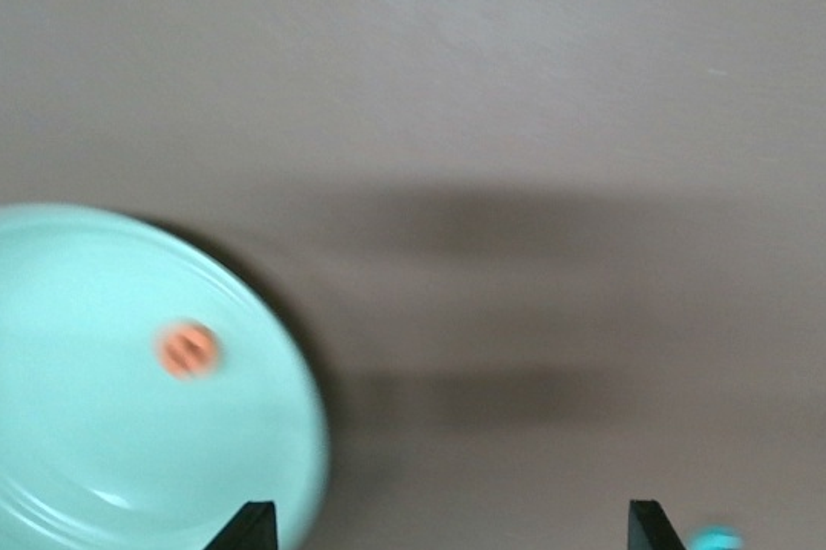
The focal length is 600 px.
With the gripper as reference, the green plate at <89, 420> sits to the left.
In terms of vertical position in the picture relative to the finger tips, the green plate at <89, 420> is further up.
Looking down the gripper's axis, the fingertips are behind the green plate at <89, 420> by 0.12 m.
